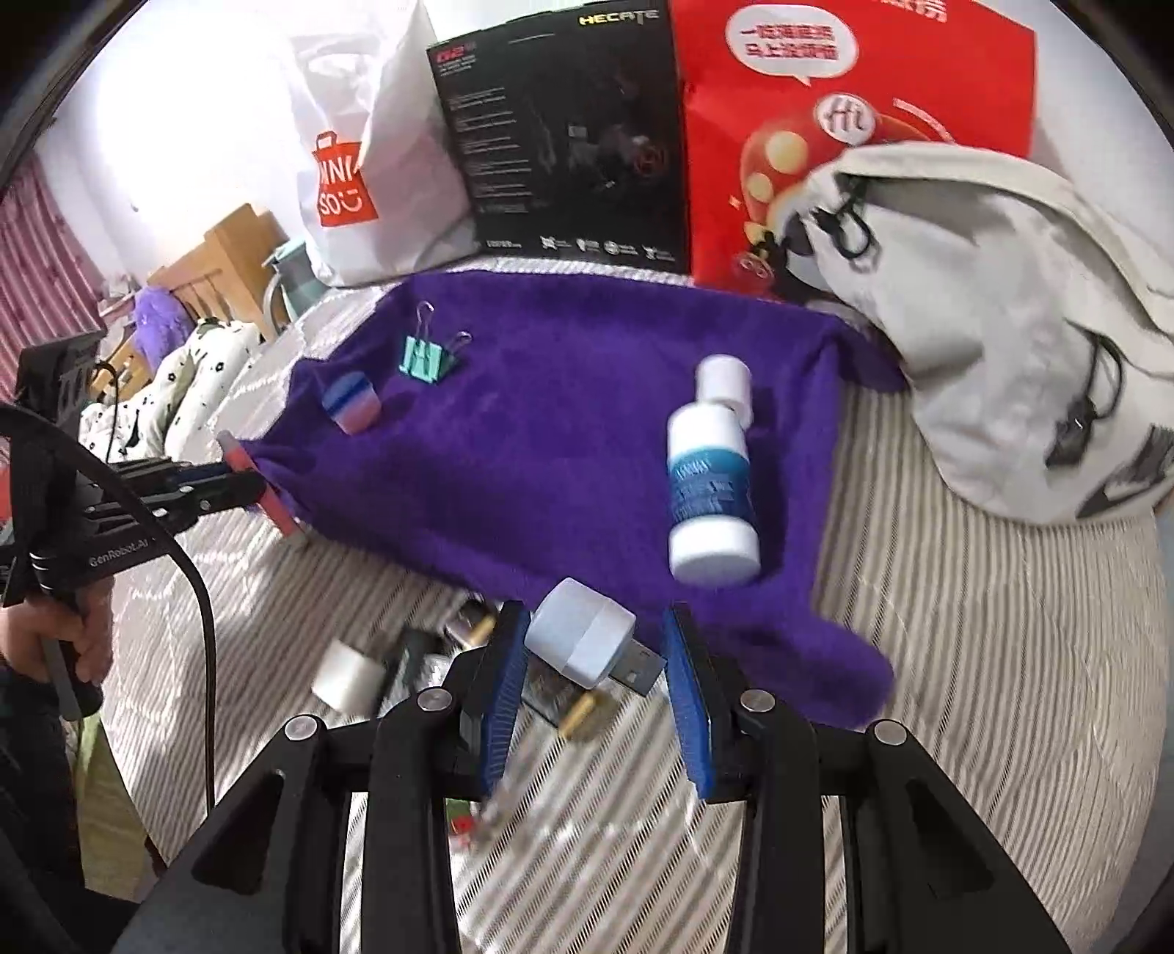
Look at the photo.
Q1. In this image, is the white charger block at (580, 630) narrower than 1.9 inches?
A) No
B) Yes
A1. B)

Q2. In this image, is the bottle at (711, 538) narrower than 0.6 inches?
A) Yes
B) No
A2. B)

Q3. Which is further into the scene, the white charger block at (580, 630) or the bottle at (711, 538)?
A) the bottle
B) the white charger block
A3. A)

